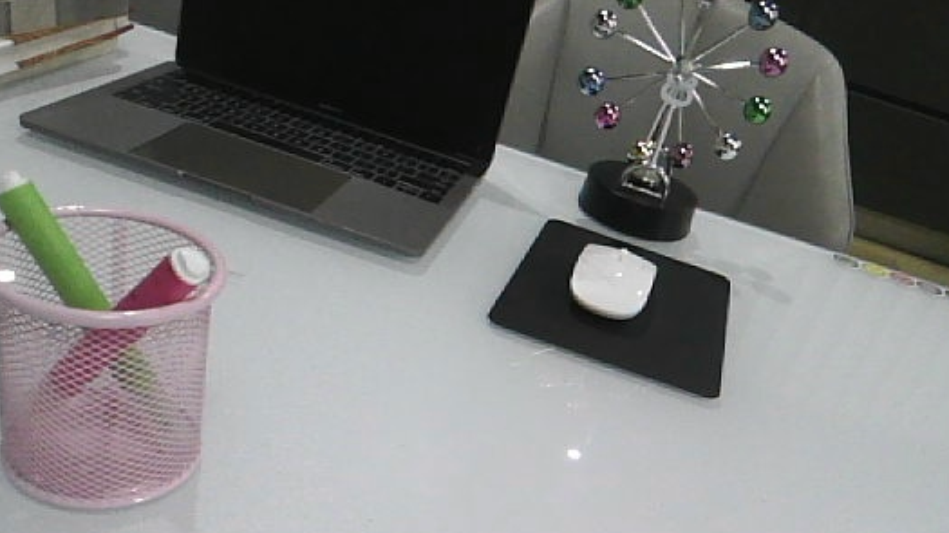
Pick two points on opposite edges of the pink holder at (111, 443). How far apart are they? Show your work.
Real size: about 12.6 cm
Edges: (90, 211), (134, 502)
Apparent size = sqrt((134 - 90)^2 + (502 - 211)^2) = 294 px
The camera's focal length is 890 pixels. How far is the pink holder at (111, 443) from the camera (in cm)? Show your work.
Depth = focal length * real size / apparent size = 890 * 12.6 / 294 = 38.1 cm
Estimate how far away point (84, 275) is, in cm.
36.7
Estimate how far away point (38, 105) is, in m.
0.681
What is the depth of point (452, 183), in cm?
74.2
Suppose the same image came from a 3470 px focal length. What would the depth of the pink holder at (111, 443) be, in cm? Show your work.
Depth = focal length * real size / apparent size = 3470 * 12.6 / 294 = 148.7 cm
